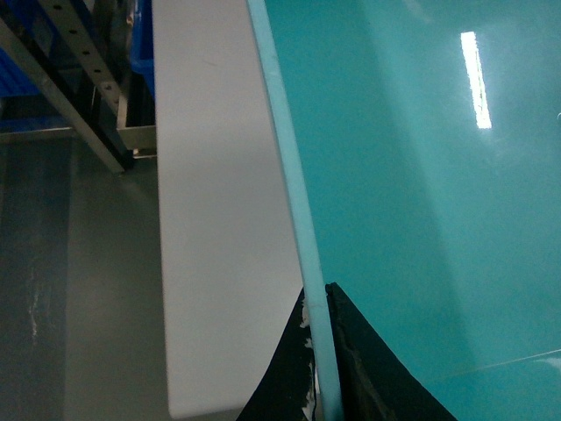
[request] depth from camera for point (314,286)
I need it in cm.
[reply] 7.6 centimetres.
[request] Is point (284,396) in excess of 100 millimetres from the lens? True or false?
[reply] False.
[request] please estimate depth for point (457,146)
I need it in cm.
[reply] 18.0 centimetres.
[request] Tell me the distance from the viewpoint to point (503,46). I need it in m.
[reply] 0.188 metres.
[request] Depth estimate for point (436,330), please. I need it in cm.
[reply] 16.5 centimetres.
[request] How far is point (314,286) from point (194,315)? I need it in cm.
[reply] 23.5 centimetres.
